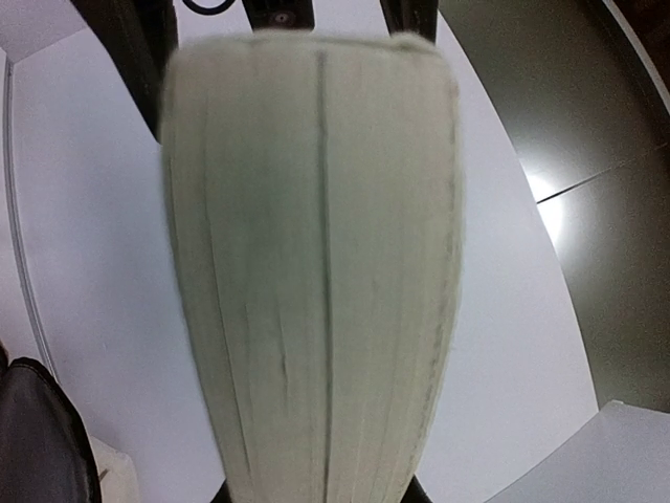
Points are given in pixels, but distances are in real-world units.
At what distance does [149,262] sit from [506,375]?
0.631m

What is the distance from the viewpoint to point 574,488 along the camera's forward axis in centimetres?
44.3

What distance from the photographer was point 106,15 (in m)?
0.067

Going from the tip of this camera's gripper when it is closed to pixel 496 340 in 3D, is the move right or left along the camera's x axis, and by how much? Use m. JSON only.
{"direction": "right", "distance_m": 0.298}

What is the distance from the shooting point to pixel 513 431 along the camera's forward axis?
22.20 inches

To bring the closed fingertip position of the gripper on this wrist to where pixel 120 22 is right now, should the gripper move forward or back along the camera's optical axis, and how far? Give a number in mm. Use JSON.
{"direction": "back", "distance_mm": 24}

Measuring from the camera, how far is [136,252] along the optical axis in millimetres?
493

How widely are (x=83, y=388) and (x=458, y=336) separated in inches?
24.20

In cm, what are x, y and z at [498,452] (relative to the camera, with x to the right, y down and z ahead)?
(32.1, 37.4, 55.4)

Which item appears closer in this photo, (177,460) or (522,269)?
(177,460)

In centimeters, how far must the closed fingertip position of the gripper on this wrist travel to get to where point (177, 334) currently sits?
45.9

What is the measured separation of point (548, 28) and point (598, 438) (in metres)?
1.140

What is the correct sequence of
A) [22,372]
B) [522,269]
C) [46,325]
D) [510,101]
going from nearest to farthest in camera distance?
[22,372] < [46,325] < [522,269] < [510,101]

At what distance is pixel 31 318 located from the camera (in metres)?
0.413

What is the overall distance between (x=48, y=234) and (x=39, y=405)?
1.195 feet

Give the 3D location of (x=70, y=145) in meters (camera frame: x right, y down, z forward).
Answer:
(-0.438, -0.183, 0.491)

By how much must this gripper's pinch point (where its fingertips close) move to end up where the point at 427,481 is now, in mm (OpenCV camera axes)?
(172, 347, 431)

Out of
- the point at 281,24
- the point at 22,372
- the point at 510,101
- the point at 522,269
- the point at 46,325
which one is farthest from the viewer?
the point at 510,101

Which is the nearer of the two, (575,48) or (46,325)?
(46,325)

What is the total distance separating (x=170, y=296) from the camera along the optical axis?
49.5cm

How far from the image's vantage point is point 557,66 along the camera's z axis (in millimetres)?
816

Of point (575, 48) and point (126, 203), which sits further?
point (575, 48)

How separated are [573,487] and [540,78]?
97.5cm

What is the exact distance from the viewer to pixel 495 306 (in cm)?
58.8

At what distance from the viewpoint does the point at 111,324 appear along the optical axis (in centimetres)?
47.2

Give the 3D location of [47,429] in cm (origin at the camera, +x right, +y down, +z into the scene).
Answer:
(-23.6, 14.9, 21.5)

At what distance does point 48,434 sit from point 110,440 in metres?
0.290
